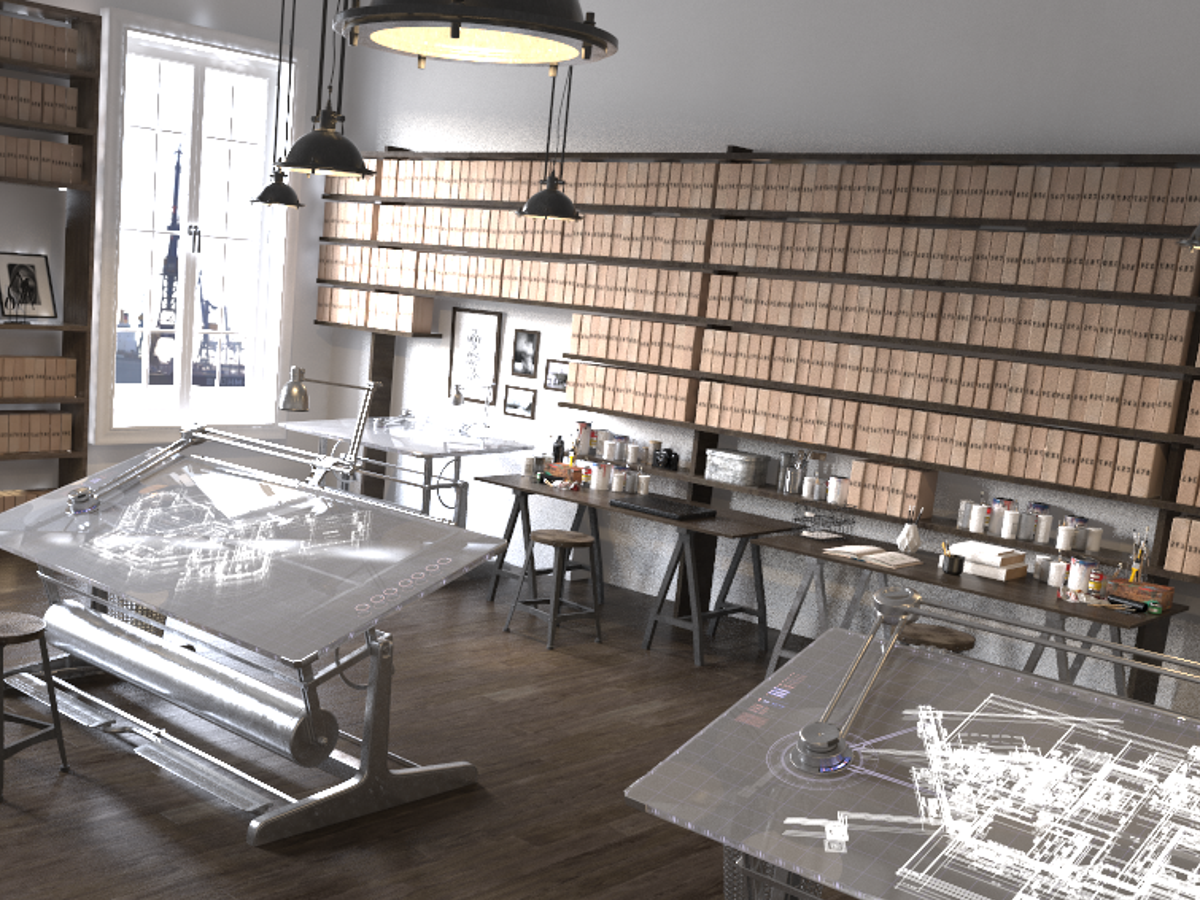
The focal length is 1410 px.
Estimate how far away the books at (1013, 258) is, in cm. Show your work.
Edge pixels: (1015, 232), (1007, 284)
Real size: about 22.9 cm
Apparent size = sqrt((1015 - 1007)^2 + (284 - 232)^2) = 53 px
Distance = focal length * real size / apparent size = 1410 * 22.9 / 53 = 609.2 cm
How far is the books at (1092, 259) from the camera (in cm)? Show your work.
Edge pixels: (1096, 235), (1088, 290)
Real size: about 23.2 cm
Apparent size = sqrt((1096 - 1088)^2 + (290 - 235)^2) = 56 px
Distance = focal length * real size / apparent size = 1410 * 23.2 / 56 = 584.1 cm
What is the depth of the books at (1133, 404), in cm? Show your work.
Edge pixels: (1142, 376), (1132, 428)
Real size: about 21.7 cm
Apparent size = sqrt((1142 - 1132)^2 + (428 - 376)^2) = 53 px
Distance = focal length * real size / apparent size = 1410 * 21.7 / 53 = 577.3 cm
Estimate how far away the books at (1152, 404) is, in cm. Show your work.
Edge pixels: (1161, 378), (1151, 430)
Real size: about 22.0 cm
Apparent size = sqrt((1161 - 1151)^2 + (430 - 378)^2) = 53 px
Distance = focal length * real size / apparent size = 1410 * 22.0 / 53 = 585.3 cm
